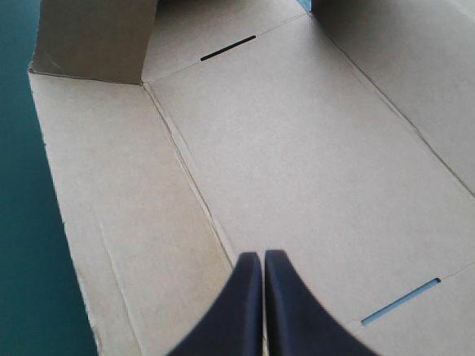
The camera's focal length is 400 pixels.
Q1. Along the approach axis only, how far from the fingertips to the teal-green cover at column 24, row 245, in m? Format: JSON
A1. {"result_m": 0.161}

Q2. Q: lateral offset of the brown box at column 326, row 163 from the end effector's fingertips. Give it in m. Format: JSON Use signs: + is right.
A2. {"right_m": 0.056}

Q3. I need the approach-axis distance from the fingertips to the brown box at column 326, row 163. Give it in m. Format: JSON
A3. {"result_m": 0.208}

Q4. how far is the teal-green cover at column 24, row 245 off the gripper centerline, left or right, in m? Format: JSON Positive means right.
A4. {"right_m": -0.170}

